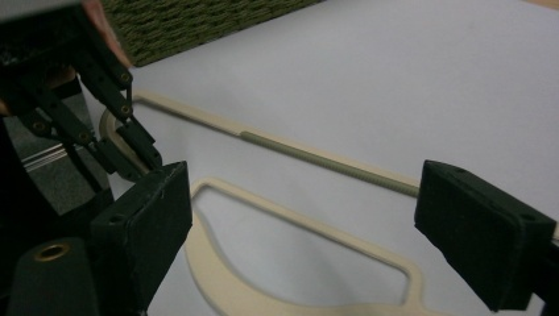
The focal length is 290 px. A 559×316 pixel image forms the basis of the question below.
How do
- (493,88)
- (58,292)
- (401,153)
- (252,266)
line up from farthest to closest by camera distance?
(493,88), (401,153), (252,266), (58,292)

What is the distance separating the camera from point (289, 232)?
17.9cm

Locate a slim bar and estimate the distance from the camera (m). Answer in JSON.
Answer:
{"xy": [317, 158], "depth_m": 0.216}

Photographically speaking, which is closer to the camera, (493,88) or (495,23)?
(493,88)

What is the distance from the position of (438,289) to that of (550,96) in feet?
0.67

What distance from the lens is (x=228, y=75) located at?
0.986ft

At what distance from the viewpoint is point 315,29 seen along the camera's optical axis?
34.9 centimetres

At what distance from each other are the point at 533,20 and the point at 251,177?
362 millimetres

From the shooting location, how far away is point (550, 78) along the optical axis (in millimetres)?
252

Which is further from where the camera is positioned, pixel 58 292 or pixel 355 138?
pixel 355 138

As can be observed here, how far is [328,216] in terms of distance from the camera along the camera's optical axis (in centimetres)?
18.4

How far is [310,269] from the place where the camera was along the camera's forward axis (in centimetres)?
16.3

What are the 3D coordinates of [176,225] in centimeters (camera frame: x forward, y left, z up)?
(8.6, 3.1, -2.0)

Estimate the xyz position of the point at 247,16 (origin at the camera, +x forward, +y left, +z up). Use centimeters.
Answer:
(35.5, 3.9, 17.6)

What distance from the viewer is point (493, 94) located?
246 millimetres

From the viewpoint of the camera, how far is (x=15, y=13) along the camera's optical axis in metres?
0.15

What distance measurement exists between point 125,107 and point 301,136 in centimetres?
13.0

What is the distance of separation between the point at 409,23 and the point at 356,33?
67 millimetres
